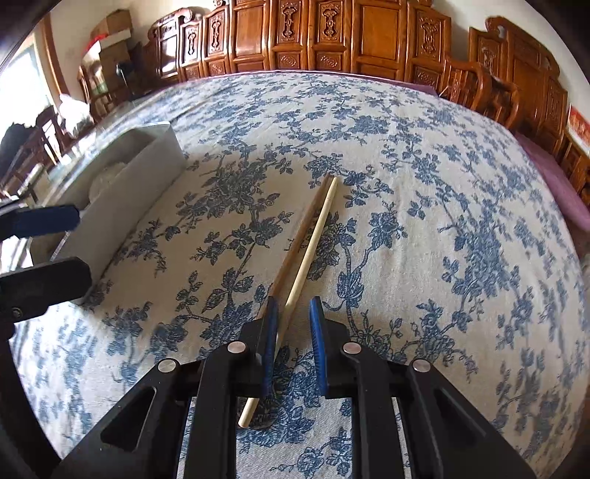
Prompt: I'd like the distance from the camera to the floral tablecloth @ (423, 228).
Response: Looks like 15.7 centimeters.

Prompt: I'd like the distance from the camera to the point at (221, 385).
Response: Looks like 5.8 centimeters.

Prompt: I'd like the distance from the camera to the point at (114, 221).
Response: Looks like 15.5 centimeters.

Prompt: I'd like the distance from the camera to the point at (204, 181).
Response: Looks like 20.8 centimeters.

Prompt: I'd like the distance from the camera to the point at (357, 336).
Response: Looks like 11.9 centimeters.

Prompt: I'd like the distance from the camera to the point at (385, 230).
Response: Looks like 15.7 centimeters.

